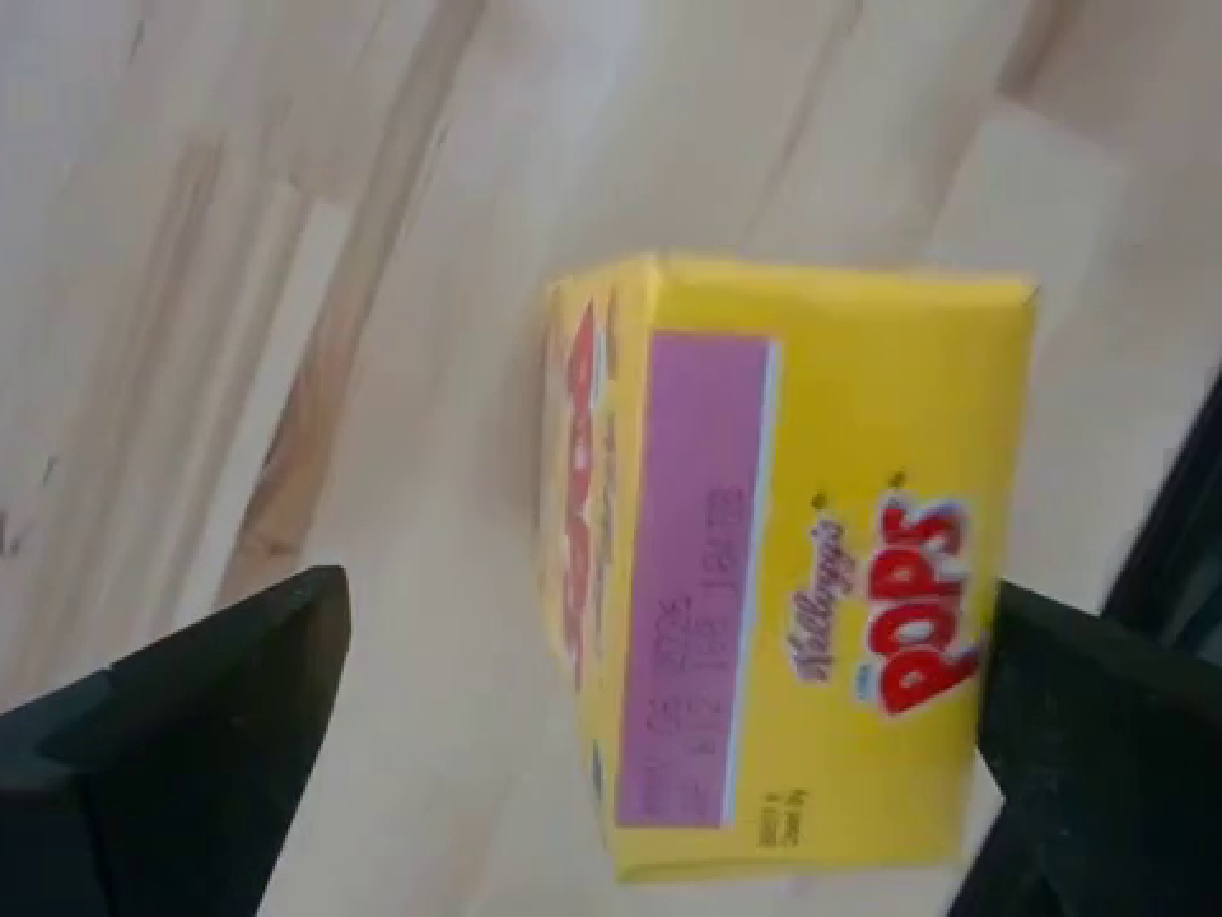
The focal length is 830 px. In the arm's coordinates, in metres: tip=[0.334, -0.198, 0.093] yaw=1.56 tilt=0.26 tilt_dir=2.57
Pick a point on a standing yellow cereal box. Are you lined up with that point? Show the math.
Standing yellow cereal box: pixel (793, 574)
Where the gripper would land: (654, 610)
Error right in the image ≈ 0.008 m
Error up in the image ≈ 0.011 m
Image right, in the arm's axes = (cos(yaw), sin(yaw)) = (cos(1.56), sin(1.56)) = (0.011, 1.000)
Image up, in the arm's axes = (-sin(yaw), cos(yaw)) = (-1.000, 0.011)
Move = error right × image right + error up × image up = 0.008 × (0.011, 1.000) + 0.011 × (-1.000, 0.011) = (-0.011, 0.008) m
Target = tip + move = (0.334, -0.198) + (-0.011, 0.008) = (0.323, -0.190) m
Length of the move = √((-0.011)² + 0.008²) = 0.014 m
Lined up (within 0.02 m)? 0.014 < 0.02, so yes
